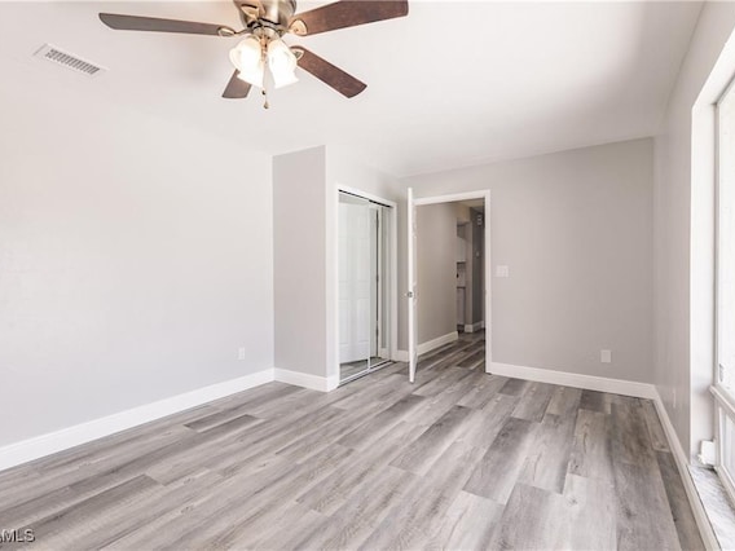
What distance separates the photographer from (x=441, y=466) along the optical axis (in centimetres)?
223

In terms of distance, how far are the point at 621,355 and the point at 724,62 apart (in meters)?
2.74

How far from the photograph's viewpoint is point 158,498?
74.8 inches

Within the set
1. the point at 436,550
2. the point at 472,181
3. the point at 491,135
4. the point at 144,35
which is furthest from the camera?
the point at 472,181

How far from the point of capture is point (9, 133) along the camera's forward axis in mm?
2168

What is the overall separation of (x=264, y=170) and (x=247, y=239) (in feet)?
2.65

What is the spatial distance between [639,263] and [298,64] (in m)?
3.49

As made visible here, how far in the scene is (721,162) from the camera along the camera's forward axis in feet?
6.19

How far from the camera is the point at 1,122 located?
7.00 feet

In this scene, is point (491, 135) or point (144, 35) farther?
point (491, 135)

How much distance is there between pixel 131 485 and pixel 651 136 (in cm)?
489

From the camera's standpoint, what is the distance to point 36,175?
89.7 inches

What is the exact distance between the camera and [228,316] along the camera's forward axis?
350 centimetres

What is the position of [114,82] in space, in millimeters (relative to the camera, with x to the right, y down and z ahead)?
(-1675, -1279, 2314)

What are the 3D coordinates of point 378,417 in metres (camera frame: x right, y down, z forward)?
(0.09, 1.18, 2.98)

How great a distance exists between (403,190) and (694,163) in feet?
10.6

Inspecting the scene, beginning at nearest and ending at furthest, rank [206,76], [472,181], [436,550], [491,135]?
1. [436,550]
2. [206,76]
3. [491,135]
4. [472,181]

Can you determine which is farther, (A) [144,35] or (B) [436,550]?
(A) [144,35]

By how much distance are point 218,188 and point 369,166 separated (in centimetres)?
177

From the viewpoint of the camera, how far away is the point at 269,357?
393cm

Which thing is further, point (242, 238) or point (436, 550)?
point (242, 238)

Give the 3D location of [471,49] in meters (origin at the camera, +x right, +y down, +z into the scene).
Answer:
(0.58, -1.27, 2.02)

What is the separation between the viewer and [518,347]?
4028mm
